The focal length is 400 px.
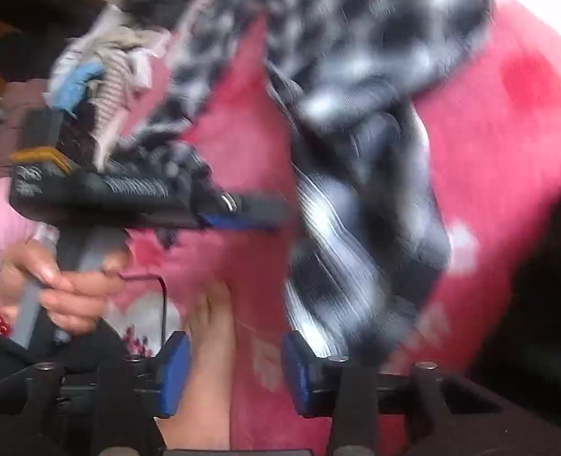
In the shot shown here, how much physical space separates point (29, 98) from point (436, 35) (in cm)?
84.6

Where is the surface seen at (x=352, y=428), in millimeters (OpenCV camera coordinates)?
(14, 36, 66)

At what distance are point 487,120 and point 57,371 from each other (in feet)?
0.861

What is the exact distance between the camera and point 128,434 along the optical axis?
0.196 ft

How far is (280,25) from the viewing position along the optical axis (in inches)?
16.43

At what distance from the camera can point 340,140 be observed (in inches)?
10.79

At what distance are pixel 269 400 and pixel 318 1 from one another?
38.6cm

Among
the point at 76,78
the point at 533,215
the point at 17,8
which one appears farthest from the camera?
the point at 17,8

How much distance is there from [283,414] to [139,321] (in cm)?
24.3

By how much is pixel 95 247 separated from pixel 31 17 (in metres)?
2.629

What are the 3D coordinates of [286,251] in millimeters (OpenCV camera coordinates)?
(5, 19, 319)

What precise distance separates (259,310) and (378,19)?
26.5 cm

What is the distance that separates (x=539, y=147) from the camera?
20.3 cm

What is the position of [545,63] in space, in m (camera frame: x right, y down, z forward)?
(0.179, -0.110, 0.208)

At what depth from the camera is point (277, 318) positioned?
0.306m

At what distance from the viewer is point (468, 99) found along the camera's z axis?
0.242 metres

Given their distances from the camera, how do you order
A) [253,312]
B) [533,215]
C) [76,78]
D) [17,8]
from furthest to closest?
1. [17,8]
2. [76,78]
3. [253,312]
4. [533,215]

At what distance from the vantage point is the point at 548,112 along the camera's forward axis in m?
0.202

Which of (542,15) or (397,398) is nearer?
(397,398)

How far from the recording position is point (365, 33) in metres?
0.305

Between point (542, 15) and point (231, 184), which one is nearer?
point (542, 15)

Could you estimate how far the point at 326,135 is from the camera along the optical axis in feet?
0.924

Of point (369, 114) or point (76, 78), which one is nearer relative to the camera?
point (369, 114)
